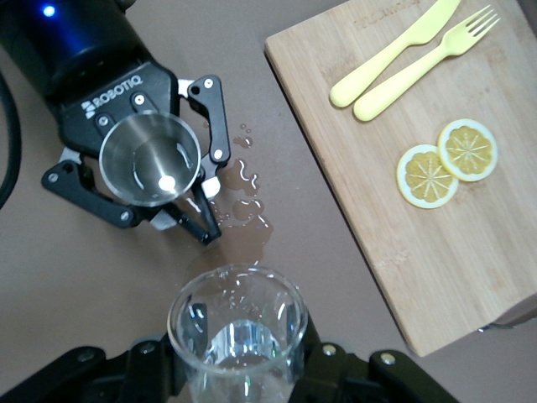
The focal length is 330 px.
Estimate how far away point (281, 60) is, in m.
0.299
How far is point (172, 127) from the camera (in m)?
0.170
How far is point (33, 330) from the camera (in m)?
0.302
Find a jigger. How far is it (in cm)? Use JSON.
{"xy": [152, 159], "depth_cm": 17.7}
